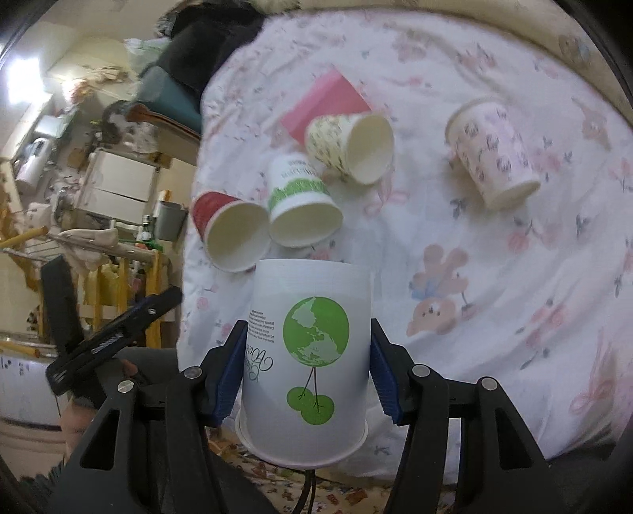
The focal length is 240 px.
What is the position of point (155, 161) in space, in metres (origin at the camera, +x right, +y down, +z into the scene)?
(-0.721, -0.486, 0.926)

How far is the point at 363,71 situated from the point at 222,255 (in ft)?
1.05

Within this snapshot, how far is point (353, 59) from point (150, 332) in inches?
65.99

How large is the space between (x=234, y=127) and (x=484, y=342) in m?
0.49

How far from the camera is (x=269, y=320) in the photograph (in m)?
0.09

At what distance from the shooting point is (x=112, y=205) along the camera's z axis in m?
1.79

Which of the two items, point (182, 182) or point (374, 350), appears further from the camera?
point (182, 182)

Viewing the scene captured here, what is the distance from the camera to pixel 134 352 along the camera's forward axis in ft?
1.01

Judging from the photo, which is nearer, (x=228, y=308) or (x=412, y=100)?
(x=412, y=100)

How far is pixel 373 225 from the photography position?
0.741ft

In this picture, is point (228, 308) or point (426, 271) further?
point (228, 308)

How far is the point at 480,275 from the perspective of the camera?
158 mm

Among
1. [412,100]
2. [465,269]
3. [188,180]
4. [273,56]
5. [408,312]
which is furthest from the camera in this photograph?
[188,180]

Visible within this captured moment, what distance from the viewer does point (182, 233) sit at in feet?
4.93

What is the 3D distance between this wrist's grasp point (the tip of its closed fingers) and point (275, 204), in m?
0.13

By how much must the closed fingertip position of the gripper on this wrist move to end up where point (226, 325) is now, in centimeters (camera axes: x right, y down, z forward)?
(-10.8, 4.6, 17.6)

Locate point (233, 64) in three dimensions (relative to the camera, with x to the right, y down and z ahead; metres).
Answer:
(-0.198, -0.537, 0.474)

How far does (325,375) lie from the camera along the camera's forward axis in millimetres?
83

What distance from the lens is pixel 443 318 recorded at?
16.4 cm

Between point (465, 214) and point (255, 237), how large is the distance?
0.787ft

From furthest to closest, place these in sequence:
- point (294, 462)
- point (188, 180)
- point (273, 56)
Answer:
point (188, 180)
point (273, 56)
point (294, 462)

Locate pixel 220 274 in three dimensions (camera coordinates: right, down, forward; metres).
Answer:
(-0.123, 0.015, 0.333)

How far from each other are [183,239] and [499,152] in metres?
1.67

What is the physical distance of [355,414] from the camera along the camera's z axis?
0.295 ft

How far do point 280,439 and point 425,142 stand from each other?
10.35 inches

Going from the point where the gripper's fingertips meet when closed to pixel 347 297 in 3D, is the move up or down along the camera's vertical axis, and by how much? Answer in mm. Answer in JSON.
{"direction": "up", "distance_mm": 24}

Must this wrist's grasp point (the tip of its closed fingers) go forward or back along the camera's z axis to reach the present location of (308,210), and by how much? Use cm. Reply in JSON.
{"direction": "forward", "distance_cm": 8.0}
